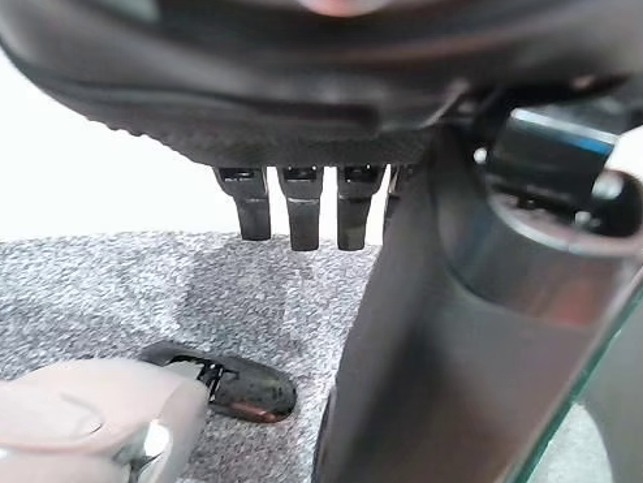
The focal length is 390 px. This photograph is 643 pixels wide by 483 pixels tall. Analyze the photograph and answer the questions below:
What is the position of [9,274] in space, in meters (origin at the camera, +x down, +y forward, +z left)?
(0.036, 0.428, 0.342)

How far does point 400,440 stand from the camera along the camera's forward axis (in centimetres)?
6.6

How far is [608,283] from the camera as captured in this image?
0.158 feet

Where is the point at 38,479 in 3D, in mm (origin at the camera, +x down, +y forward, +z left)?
(77, 121, 92)

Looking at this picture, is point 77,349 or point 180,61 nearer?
point 180,61

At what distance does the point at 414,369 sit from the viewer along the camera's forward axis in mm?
58

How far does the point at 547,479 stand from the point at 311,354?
381 mm

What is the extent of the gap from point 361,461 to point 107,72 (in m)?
0.076

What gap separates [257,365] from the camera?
1.506 feet

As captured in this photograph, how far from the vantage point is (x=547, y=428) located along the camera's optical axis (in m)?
0.182

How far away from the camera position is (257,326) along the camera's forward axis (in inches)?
18.67

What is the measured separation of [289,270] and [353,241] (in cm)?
31.6

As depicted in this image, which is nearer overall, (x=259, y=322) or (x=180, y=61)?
(x=180, y=61)

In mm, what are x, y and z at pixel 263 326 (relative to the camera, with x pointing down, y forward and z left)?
(104, 476, 71)

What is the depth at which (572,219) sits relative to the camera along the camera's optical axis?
0.182 ft

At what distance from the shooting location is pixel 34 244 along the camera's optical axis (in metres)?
0.441

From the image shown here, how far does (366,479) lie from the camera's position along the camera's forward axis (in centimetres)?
7.5

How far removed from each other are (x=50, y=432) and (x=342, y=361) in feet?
0.451

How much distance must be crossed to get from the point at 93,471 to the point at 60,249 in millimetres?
376

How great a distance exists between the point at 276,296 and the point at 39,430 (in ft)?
1.137

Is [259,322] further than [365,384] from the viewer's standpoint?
Yes
